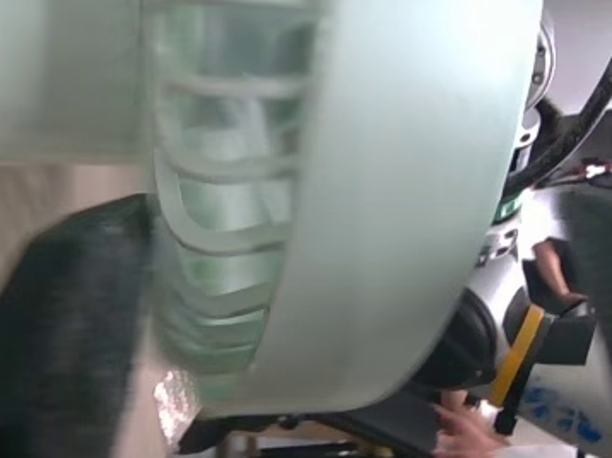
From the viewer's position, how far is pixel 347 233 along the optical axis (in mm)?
74

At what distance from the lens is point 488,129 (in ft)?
0.241

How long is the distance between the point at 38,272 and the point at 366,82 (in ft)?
0.131

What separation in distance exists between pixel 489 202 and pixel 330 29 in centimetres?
2.9

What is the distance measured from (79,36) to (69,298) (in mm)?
41

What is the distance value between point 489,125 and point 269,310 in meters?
0.034

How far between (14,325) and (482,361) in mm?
285

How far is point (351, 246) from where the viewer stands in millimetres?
76

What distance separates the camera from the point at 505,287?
1.080ft

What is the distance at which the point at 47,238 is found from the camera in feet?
0.257

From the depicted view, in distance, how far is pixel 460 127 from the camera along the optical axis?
72mm

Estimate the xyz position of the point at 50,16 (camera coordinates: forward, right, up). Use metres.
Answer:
(0.093, -0.036, 0.030)

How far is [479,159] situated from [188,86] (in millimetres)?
33

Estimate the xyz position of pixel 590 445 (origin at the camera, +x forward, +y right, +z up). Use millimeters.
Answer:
(314, 132, -99)

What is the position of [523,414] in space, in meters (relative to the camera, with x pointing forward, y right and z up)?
(0.336, 0.108, -0.091)

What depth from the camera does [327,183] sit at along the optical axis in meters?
0.071

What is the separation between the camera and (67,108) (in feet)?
0.322

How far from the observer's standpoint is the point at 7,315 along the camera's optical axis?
68 mm
